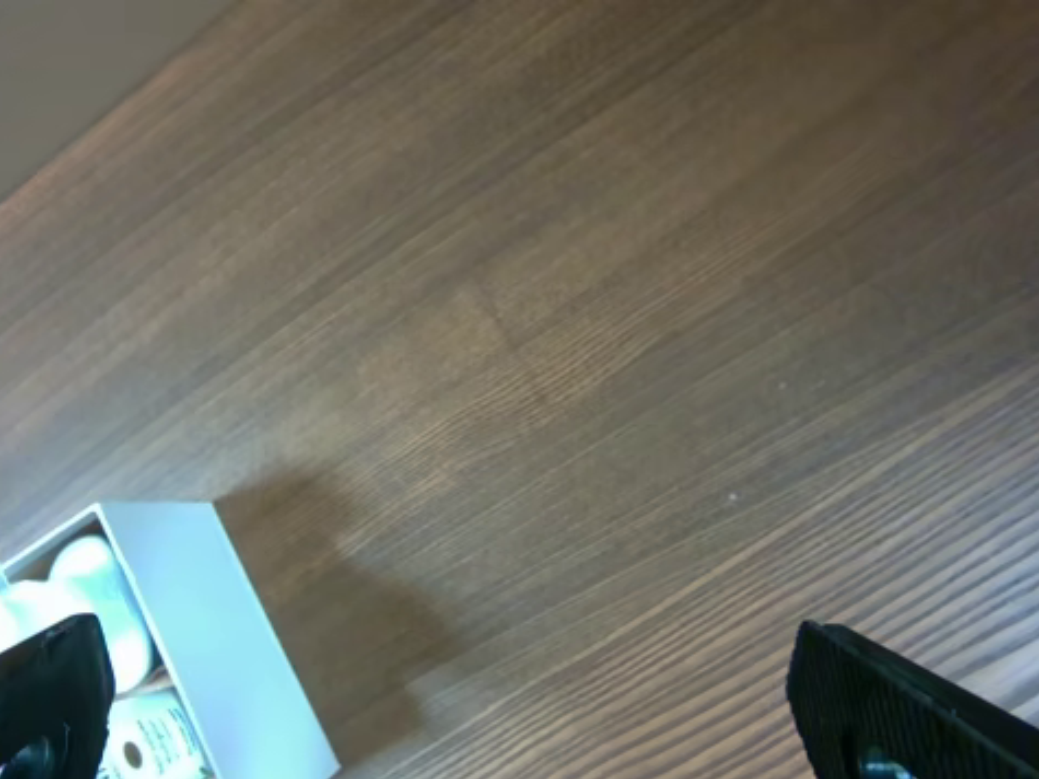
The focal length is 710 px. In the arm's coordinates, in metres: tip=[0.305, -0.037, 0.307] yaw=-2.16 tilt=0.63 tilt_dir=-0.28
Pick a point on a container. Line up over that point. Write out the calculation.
Container: pixel (246, 644)
Going straight down, the gripper lands at: (592, 544)
Gap right in the picture ~ -0.197 m
Gap up in the picture ~ -0.058 m
Picture right, in the arm's axes = (cos(yaw), sin(yaw)) = (cos(-2.16), sin(-2.16)) = (-0.556, -0.831)
Picture up, in the arm's axes = (-sin(yaw), cos(yaw)) = (0.831, -0.556)
Move = gap right * picture right + gap up * picture up = -0.197 * (-0.556, -0.831) + (-0.058) * (0.831, -0.556) = (0.061, 0.196) m
Target = tip + move = (0.305, -0.037) + (0.061, 0.196) = (0.366, 0.159) m
Length of the move = sqrt(0.061**2 + 0.196**2) = 0.205 m
Lined up before moving (within 0.02 m)? 0.205 >= 0.02, so no
